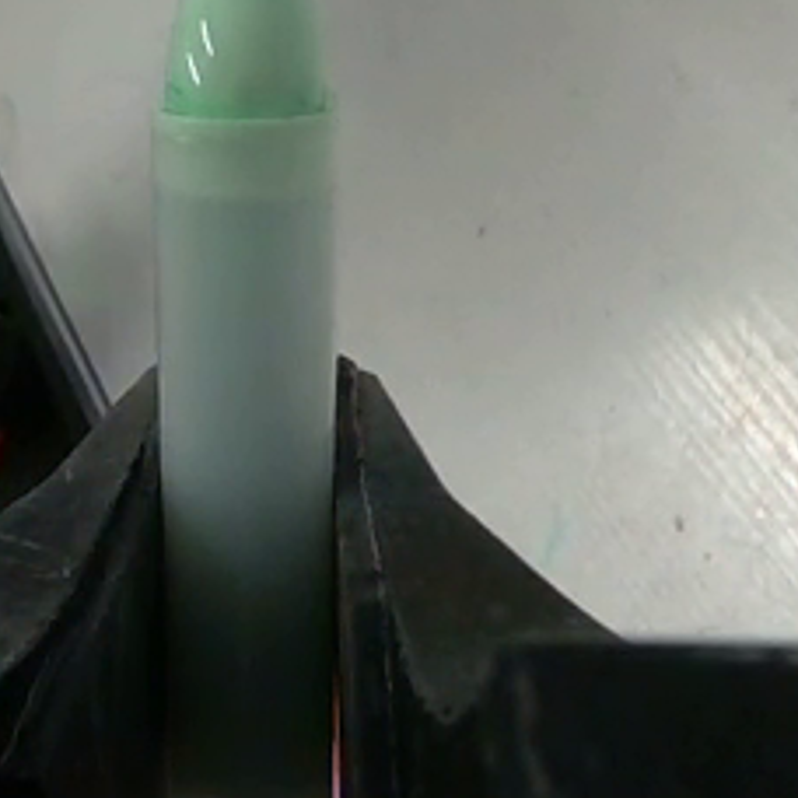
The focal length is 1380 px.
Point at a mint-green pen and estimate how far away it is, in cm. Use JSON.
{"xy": [239, 138], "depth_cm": 10.1}
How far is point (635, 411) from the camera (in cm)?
37.7
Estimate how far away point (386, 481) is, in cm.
10.8
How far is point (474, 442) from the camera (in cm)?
41.3
